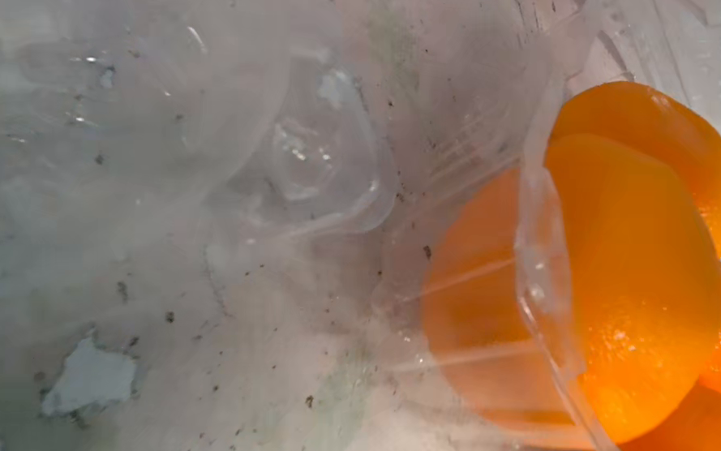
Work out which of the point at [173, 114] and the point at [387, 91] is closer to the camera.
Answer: The point at [173, 114].
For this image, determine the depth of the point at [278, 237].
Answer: 15 cm.
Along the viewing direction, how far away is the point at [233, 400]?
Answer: 14 cm.
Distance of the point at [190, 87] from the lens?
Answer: 14 cm.
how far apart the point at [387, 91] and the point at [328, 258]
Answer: 6 cm.
